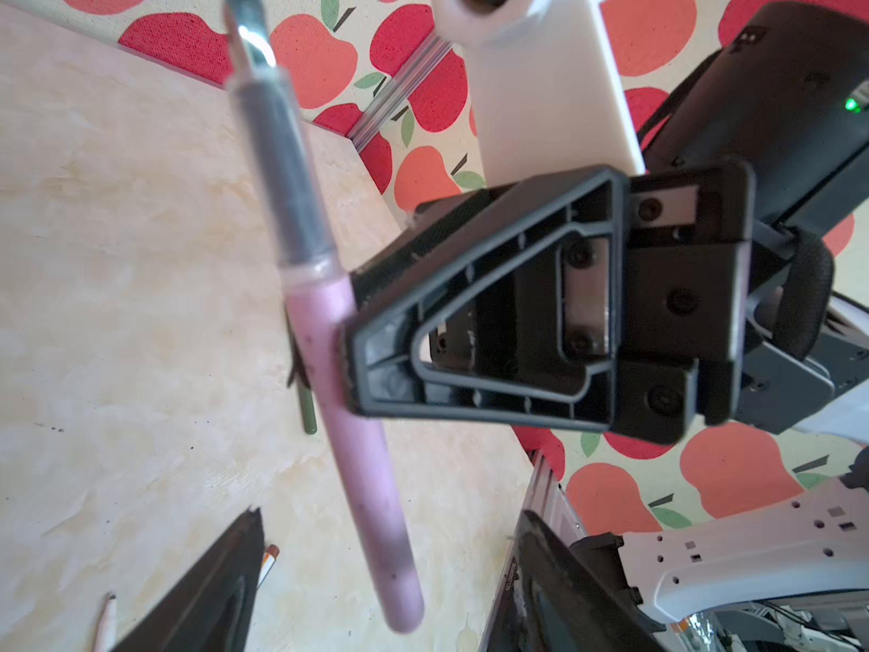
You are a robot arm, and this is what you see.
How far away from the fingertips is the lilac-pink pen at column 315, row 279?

About 67mm.

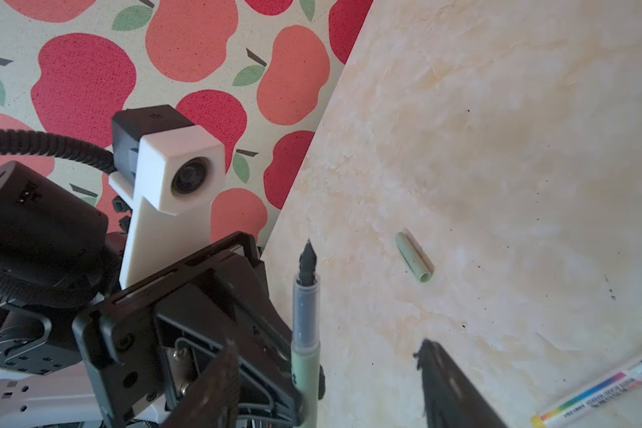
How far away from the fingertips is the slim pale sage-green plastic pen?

About 31mm.

